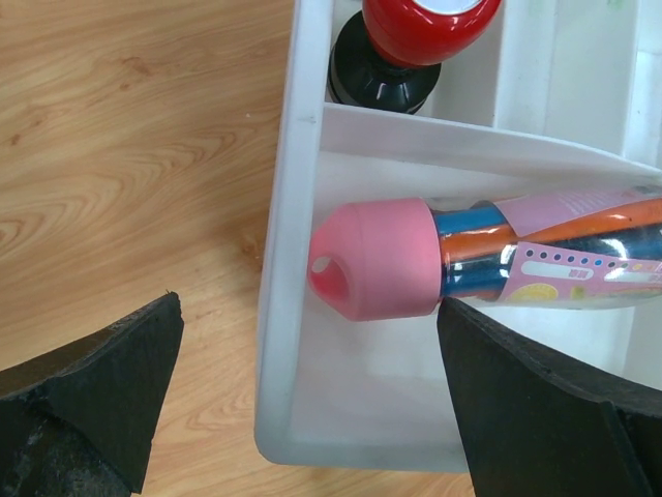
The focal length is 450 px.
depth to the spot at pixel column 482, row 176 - 0.19 metres
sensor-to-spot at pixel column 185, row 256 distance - 0.37 metres
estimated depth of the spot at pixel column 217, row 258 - 0.37 metres
